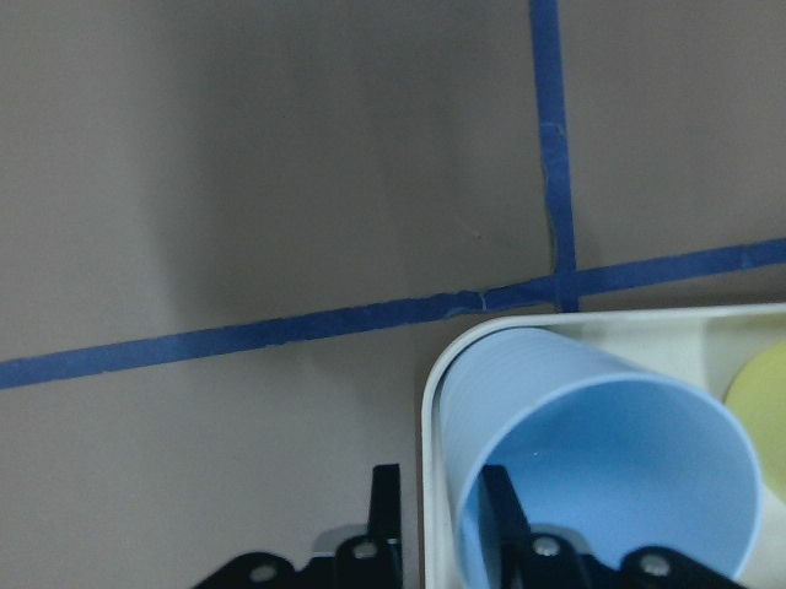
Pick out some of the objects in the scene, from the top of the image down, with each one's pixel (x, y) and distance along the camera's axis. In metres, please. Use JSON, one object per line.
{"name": "blue tape", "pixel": [558, 182], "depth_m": 0.202}
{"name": "blue tape", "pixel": [194, 345], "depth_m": 0.200}
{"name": "white plastic bin", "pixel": [705, 347], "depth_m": 0.216}

